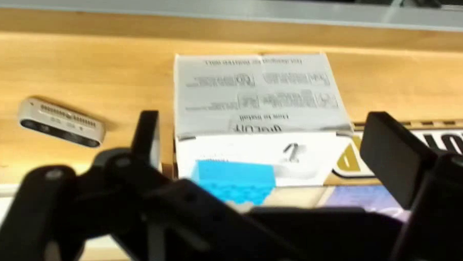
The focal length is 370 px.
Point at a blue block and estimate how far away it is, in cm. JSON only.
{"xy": [239, 182], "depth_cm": 29.5}
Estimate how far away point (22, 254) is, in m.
0.078
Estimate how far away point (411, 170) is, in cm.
12.8
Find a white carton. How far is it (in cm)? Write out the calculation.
Location: (261, 114)
Opposite edges: (175, 122), (349, 119)
Size in pixels = √((349 − 175)² + (122 − 119)²) = 174 px
Physical size ≈ 13.1 cm
Distance from the camera = focal length × physical size / size in pixels = 370 × 13.1 / 174 = 27.9 cm
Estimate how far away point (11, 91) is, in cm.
35.8
